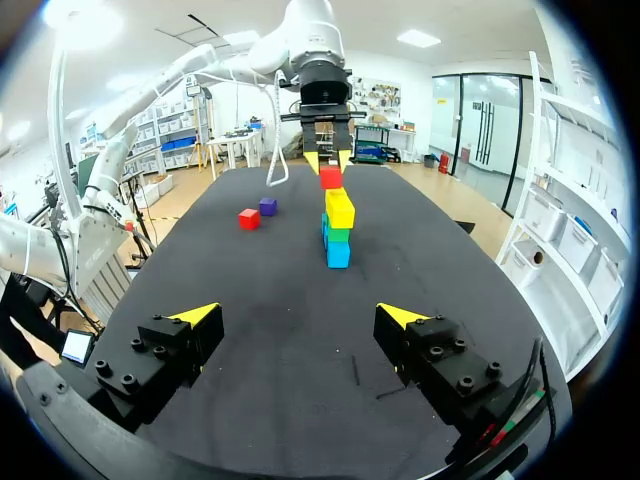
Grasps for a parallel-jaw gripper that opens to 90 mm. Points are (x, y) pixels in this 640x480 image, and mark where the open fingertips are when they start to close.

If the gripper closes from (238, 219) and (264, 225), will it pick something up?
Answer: Yes

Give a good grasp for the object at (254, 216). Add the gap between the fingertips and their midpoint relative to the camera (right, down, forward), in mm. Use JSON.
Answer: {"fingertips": [[235, 225], [265, 220]], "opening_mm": 62, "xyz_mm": [-112, -20, 415]}

